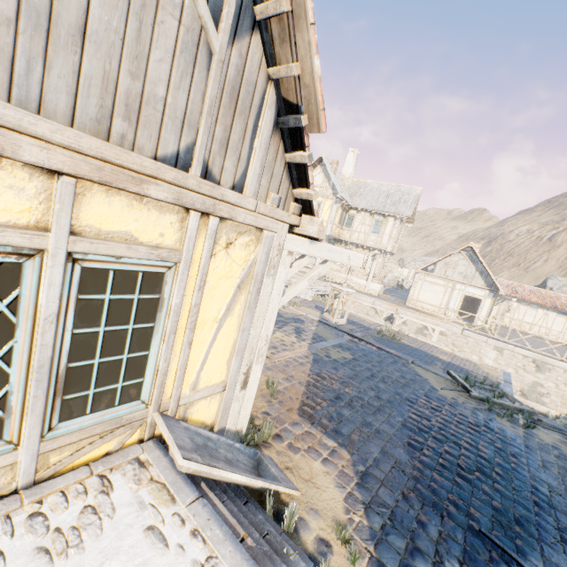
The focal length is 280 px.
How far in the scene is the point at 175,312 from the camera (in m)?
2.44

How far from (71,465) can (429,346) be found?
1273cm

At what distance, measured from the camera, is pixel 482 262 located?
68.3 feet

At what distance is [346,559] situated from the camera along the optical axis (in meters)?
2.77

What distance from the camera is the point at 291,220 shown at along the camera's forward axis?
3.26 metres

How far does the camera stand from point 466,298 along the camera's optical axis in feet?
88.1

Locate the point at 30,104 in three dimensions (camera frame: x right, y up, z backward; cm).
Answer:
(-131, 92, -147)

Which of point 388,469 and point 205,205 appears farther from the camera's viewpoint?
point 388,469

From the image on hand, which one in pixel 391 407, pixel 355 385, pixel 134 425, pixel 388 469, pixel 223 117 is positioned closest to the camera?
pixel 223 117

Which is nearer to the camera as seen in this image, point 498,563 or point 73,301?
point 73,301

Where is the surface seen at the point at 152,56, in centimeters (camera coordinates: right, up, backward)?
(-83, 145, -181)

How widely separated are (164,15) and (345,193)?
24.9 meters

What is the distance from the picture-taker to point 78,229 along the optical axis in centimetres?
176

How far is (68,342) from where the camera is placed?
1.91 m

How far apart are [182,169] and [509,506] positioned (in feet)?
19.7

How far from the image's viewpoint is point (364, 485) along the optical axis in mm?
3740

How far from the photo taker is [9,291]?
160 cm

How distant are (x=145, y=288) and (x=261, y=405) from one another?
343 cm

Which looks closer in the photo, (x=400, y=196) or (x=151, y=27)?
(x=151, y=27)

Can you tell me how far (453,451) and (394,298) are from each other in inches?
926

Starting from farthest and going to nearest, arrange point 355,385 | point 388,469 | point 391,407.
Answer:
point 355,385
point 391,407
point 388,469

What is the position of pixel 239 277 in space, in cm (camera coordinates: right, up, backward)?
(-45, 6, -294)

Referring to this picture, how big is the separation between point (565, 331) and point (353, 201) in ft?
75.5
